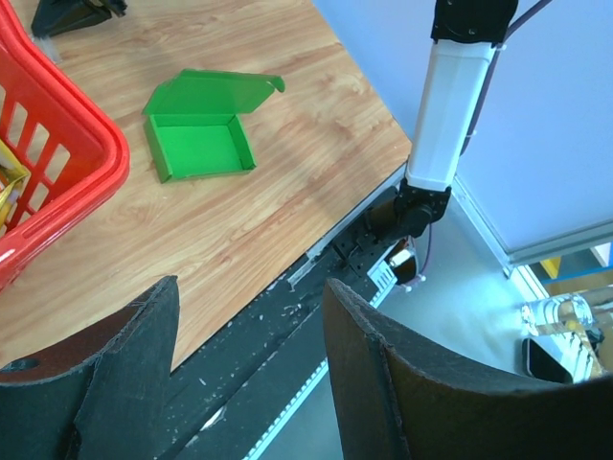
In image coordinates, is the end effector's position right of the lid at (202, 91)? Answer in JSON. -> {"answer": true}
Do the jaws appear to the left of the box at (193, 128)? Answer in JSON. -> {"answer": false}
